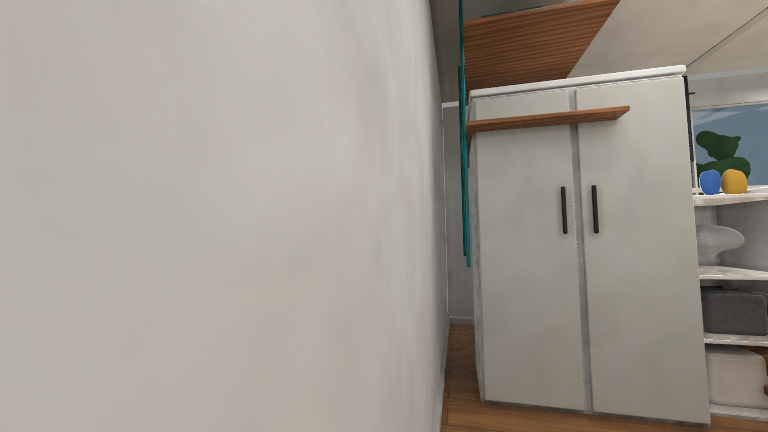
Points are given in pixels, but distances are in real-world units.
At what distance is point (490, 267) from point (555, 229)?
437 millimetres

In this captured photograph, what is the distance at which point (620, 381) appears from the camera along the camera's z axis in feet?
5.500

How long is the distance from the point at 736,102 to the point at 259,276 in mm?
5003

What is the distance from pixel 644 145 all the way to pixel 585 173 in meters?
0.334

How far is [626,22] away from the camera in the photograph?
7.819ft

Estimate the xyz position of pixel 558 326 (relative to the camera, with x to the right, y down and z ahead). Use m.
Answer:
(1.015, 0.643, 1.763)

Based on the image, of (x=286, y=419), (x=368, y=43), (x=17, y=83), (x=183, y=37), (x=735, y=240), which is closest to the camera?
(x=17, y=83)

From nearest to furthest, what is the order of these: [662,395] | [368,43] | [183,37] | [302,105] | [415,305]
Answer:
1. [183,37]
2. [302,105]
3. [368,43]
4. [415,305]
5. [662,395]

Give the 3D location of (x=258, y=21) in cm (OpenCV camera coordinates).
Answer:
(-9.8, -15.2, 23.7)

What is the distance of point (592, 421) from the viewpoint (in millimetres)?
1659

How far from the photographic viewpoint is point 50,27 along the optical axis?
0.114 m

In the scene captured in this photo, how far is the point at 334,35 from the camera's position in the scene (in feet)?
1.280

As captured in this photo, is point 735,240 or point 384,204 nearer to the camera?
point 384,204

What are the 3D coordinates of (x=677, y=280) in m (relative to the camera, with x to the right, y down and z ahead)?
(1.589, 0.349, 1.642)

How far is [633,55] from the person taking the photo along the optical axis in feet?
9.286

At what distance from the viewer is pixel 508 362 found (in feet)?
5.953

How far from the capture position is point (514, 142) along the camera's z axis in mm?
1879

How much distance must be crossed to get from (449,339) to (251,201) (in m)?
3.109

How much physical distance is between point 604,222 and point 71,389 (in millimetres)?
2134

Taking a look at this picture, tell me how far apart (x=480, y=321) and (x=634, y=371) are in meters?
0.828

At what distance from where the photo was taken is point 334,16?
0.392 meters

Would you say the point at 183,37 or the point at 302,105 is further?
the point at 302,105
